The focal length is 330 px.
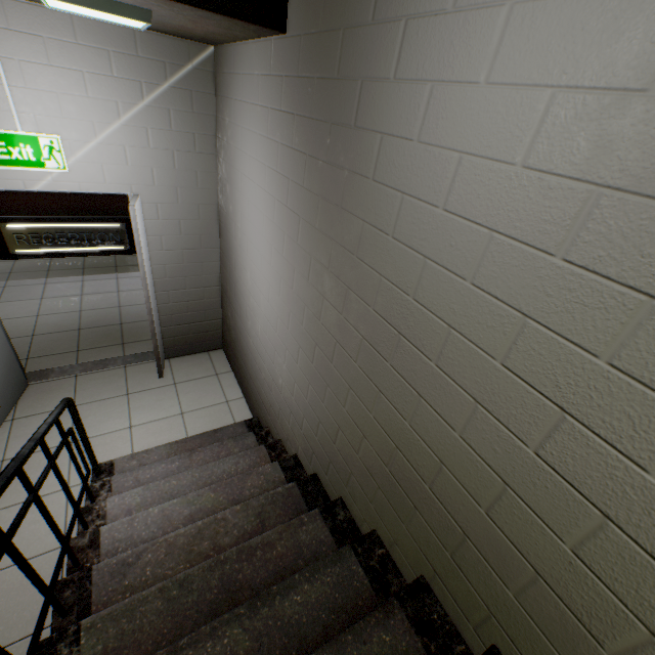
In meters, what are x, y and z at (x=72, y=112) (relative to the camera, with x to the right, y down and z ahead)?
(-2.07, -1.75, 2.66)

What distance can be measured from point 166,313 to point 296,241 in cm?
265

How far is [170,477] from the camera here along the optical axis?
2535 mm

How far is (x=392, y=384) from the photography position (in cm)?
144

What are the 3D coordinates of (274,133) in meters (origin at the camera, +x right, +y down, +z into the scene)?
(-0.33, -1.23, 2.07)

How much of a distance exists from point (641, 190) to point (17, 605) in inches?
149

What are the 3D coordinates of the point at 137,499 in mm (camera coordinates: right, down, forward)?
(-1371, 1245, 2365)

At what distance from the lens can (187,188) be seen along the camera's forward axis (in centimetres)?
336

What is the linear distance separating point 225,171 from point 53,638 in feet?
10.9

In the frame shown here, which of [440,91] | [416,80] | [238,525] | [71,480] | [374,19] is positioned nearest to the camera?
[440,91]

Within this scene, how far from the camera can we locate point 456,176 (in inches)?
39.6

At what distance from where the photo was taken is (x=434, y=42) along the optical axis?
1.00 metres

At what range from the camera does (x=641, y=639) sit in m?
0.78

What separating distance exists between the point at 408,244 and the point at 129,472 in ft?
9.37

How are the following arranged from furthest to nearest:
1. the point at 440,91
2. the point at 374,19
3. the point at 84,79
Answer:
the point at 84,79 → the point at 374,19 → the point at 440,91

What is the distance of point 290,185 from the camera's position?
6.57ft

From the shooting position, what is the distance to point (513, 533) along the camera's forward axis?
1033mm

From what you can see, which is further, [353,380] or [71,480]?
[71,480]

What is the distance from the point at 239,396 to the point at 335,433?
2.30 meters

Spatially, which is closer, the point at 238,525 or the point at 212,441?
the point at 238,525

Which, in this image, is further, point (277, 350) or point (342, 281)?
point (277, 350)

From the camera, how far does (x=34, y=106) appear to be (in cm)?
254

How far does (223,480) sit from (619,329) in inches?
104
